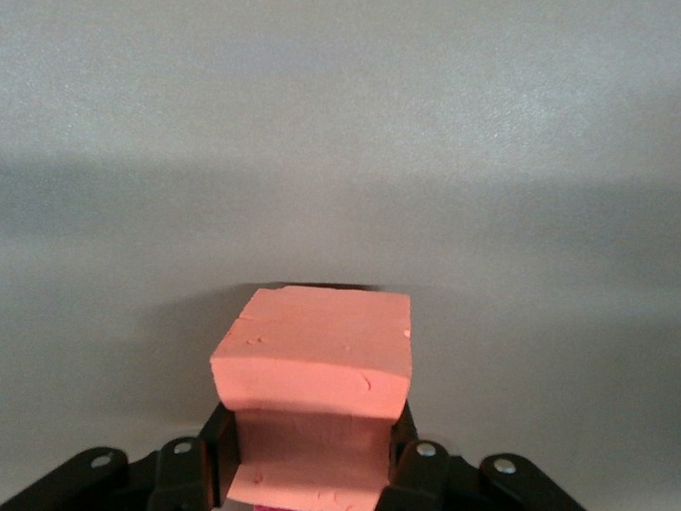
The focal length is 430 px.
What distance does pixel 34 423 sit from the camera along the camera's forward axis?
197 mm

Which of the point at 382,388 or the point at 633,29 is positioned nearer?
the point at 382,388

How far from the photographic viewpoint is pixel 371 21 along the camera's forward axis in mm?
170

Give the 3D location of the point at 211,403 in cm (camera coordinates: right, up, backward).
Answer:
(-6.2, -7.1, -20.2)

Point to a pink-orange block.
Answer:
(314,362)

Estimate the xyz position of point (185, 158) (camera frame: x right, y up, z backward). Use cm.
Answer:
(-6.4, 4.0, -17.7)

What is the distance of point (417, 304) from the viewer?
0.199 m

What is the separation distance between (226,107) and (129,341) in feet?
0.369

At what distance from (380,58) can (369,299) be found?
0.321 feet

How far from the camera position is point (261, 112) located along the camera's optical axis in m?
0.175

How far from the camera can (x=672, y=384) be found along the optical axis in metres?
0.221

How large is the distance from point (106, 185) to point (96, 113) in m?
0.028

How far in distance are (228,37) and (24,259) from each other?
126mm

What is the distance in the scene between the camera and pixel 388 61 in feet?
0.572

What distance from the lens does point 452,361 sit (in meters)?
0.208

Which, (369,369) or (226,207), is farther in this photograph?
(226,207)

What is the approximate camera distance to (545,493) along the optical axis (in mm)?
95
